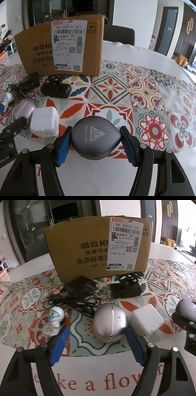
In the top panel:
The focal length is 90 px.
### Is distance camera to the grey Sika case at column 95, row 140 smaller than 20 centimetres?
yes

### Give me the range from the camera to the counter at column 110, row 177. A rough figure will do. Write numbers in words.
nine centimetres

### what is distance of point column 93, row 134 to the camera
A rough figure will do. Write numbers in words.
nine centimetres

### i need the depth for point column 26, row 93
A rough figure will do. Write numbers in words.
nineteen centimetres

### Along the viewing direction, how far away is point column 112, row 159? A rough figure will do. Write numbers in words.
eleven centimetres

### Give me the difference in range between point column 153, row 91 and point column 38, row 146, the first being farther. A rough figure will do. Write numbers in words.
ten centimetres

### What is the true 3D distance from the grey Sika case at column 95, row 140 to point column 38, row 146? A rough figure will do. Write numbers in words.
eleven centimetres

